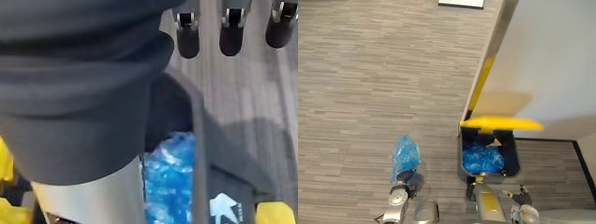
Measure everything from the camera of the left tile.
Please give distance of the small white emblem at pixel (224, 212) from the surface at (280, 58). In inches, please. Roughly is fine.
Answer: 20
What is the distance between the camera and the small white emblem at pixel (224, 212)? In inches, please. Roughly is fine.
Answer: 13
How far off is the surface at (151, 2) from the surface at (290, 0)? In inches, please. Roughly is fine.
Answer: 4
Is the surface at (269, 33) less than 8 inches from the camera? Answer yes or no.
Answer: yes
How far back from the lens is the surface at (7, 110)? In inches, please. Roughly is fine.
Answer: 2
